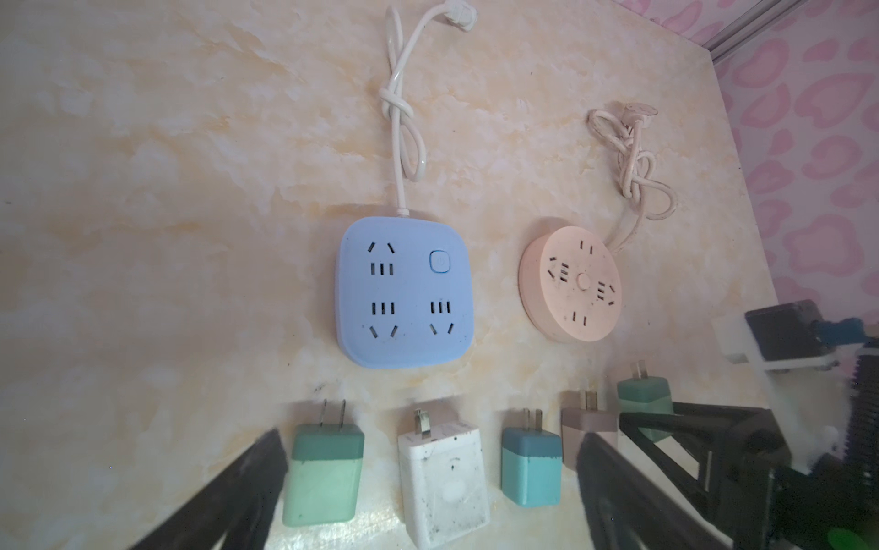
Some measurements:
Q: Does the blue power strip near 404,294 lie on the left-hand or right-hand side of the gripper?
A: left
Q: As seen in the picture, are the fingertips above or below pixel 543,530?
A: above
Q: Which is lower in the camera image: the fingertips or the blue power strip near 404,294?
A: the fingertips
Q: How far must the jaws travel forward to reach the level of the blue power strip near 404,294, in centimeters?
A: 12.2
